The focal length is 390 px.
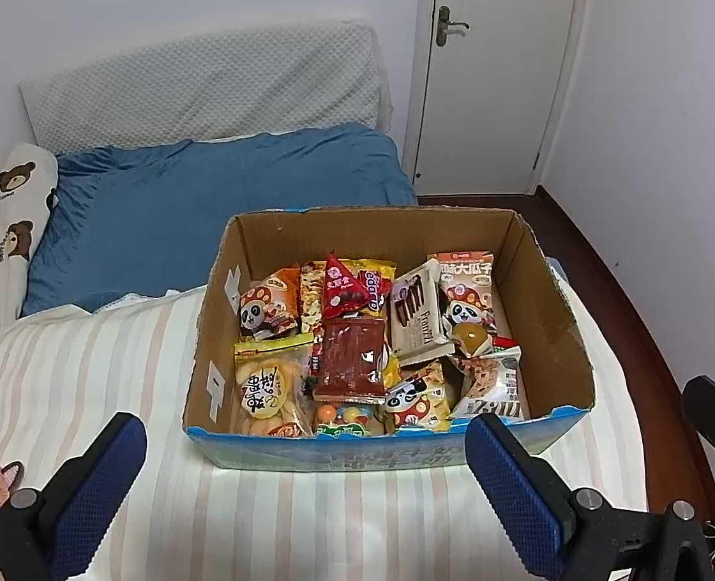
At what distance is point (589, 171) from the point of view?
1.740 m

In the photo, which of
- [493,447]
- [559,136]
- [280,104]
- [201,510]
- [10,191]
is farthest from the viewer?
[559,136]

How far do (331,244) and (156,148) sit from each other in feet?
4.369

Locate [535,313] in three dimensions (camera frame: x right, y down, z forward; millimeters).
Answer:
(198, 24, 400)

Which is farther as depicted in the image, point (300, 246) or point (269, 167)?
point (269, 167)

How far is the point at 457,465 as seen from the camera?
1.140 feet

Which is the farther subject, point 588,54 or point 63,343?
point 588,54

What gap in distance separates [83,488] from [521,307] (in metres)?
0.447

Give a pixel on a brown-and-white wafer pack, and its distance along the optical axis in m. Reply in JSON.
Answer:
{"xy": [417, 311], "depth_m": 0.422}

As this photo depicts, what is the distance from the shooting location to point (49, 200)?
104.5 centimetres

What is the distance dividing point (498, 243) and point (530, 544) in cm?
43.4

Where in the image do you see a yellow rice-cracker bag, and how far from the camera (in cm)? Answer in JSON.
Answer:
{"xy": [267, 391], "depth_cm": 35.3}

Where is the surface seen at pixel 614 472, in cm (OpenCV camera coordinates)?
(28.8, 19.1, 32.5)

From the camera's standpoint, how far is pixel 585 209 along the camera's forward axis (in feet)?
6.014

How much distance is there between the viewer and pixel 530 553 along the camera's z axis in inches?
2.70

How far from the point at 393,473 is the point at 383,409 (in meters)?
0.064

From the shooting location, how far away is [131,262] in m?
0.985

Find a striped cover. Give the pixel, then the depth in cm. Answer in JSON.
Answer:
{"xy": [78, 366], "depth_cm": 36.2}

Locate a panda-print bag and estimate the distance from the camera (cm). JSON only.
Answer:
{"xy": [465, 289], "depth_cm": 44.1}

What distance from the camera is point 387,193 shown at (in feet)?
3.933

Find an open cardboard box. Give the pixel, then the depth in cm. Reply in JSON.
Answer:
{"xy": [554, 308], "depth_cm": 36.6}

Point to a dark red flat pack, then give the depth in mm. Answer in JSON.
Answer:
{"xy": [350, 359], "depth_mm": 372}

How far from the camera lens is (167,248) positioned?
1036mm
